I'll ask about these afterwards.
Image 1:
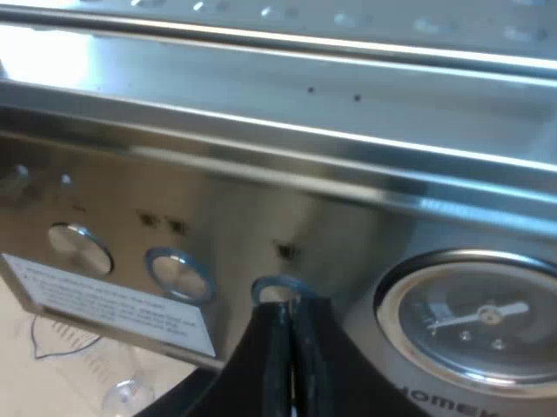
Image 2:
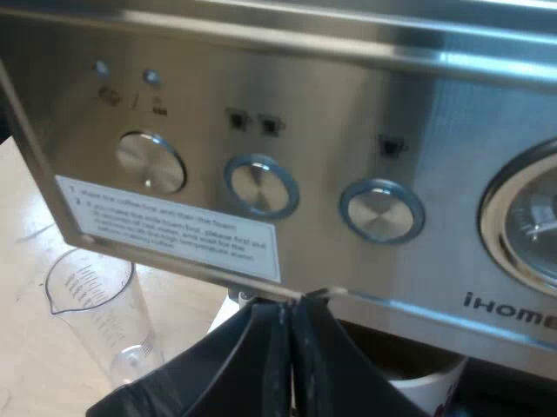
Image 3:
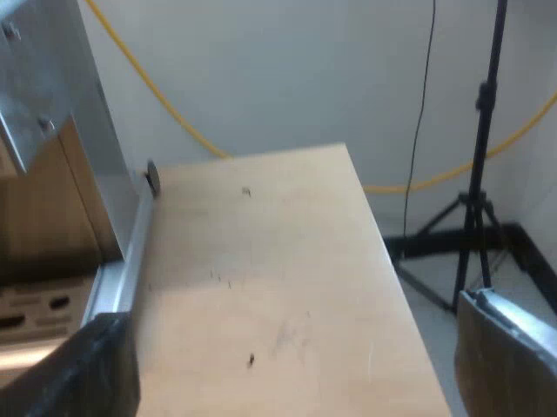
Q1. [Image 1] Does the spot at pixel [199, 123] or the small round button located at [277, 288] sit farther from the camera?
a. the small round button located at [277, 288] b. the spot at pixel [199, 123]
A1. a

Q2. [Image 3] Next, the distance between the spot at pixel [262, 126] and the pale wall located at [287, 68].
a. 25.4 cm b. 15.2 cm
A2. b

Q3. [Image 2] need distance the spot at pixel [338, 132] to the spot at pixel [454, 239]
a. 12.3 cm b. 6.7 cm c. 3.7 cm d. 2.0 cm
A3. c

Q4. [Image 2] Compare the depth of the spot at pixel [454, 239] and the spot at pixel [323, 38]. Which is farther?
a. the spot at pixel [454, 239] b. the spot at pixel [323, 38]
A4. a

